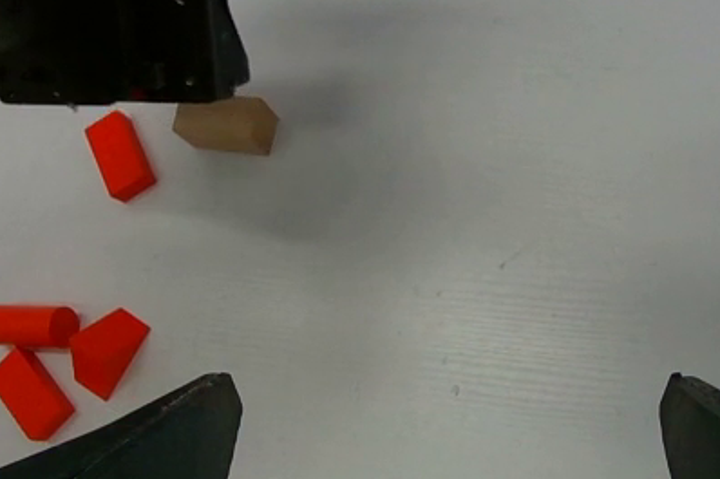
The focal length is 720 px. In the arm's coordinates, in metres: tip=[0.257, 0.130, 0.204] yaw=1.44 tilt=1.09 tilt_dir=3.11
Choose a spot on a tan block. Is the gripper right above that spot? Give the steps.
Tan block: at (239, 123)
Where the gripper would land: (531, 425)
Error right in the picture: about -0.149 m
Error up in the picture: about 0.161 m
Picture right, in the arm's axes = (cos(yaw), sin(yaw)) = (cos(1.44), sin(1.44)) = (0.130, 0.991)
Picture up, in the arm's axes = (-sin(yaw), cos(yaw)) = (-0.991, 0.130)
Move = error right * picture right + error up * picture up = -0.149 * (0.130, 0.991) + 0.161 * (-0.991, 0.130) = (-0.179, -0.127) m
Goal = tip + move = (0.257, 0.130) + (-0.179, -0.127) = (0.078, 0.003) m
Distance to move = sqrt((-0.179)^2 + (-0.127)^2) = 0.219 m
Lined up (within 0.02 m)? 0.219 >= 0.02, so no
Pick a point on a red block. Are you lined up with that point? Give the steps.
Red block: at (22, 384)
Where the gripper would land: (531, 425)
Error right in the picture: about -0.281 m
Error up in the picture: about 0.025 m
Picture right, in the arm's axes = (cos(yaw), sin(yaw)) = (cos(1.44), sin(1.44)) = (0.130, 0.991)
Picture up, in the arm's axes = (-sin(yaw), cos(yaw)) = (-0.991, 0.130)
Move = error right * picture right + error up * picture up = -0.281 * (0.130, 0.991) + 0.025 * (-0.991, 0.130) = (-0.061, -0.275) m
Goal = tip + move = (0.257, 0.130) + (-0.061, -0.275) = (0.196, -0.145) m
Distance to move = sqrt((-0.061)^2 + (-0.275)^2) = 0.282 m
Lined up (within 0.02 m)? 0.282 >= 0.02, so no
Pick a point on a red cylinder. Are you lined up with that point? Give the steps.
Red cylinder: at (22, 326)
Where the gripper would land: (531, 425)
Error right in the picture: about -0.276 m
Error up in the picture: about 0.056 m
Picture right, in the arm's axes = (cos(yaw), sin(yaw)) = (cos(1.44), sin(1.44)) = (0.130, 0.991)
Picture up, in the arm's axes = (-sin(yaw), cos(yaw)) = (-0.991, 0.130)
Move = error right * picture right + error up * picture up = -0.276 * (0.130, 0.991) + 0.056 * (-0.991, 0.130) = (-0.091, -0.266) m
Goal = tip + move = (0.257, 0.130) + (-0.091, -0.266) = (0.166, -0.136) m
Distance to move = sqrt((-0.091)^2 + (-0.266)^2) = 0.281 m
Lined up (within 0.02 m)? 0.281 >= 0.02, so no
